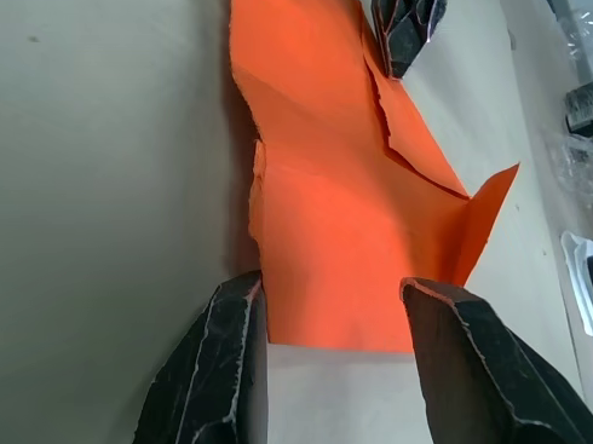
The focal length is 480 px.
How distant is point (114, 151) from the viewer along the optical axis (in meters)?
0.09

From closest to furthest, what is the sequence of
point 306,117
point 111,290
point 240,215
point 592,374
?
1. point 111,290
2. point 240,215
3. point 306,117
4. point 592,374

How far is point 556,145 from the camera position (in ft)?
1.31

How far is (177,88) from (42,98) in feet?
0.10

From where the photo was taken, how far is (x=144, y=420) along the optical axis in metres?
0.06

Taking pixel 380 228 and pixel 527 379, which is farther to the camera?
pixel 380 228

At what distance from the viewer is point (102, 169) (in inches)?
3.57

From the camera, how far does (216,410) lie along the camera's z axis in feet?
0.19

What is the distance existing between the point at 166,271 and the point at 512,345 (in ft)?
0.21

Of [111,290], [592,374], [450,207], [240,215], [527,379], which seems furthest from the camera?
[592,374]

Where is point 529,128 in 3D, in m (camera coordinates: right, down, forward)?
(0.186, -0.075, 0.373)

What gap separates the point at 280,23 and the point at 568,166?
351 millimetres

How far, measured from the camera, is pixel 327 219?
125mm

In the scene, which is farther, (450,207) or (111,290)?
(450,207)

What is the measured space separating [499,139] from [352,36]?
15.7 centimetres

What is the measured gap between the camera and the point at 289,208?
116 millimetres

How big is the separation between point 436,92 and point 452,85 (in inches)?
1.13

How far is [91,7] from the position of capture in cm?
10.0

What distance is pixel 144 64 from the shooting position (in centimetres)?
10.6

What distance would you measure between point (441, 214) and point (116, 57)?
0.426ft

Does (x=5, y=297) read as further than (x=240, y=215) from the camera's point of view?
No

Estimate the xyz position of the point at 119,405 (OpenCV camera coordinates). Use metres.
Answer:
(-0.030, 0.031, 0.080)

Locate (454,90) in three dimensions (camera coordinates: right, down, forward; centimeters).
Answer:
(8.7, -7.3, 25.9)
